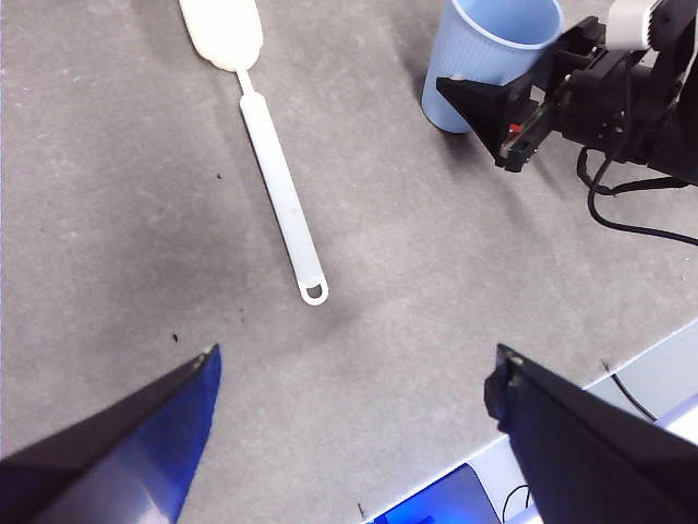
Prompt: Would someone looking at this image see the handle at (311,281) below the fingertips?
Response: no

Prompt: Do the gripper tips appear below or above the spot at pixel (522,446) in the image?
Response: above

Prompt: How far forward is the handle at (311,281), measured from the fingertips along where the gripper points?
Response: 219 mm

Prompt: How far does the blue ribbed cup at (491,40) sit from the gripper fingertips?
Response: 283 mm

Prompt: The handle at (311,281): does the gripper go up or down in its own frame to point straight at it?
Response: down

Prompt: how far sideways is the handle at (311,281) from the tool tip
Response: 34 mm to the left

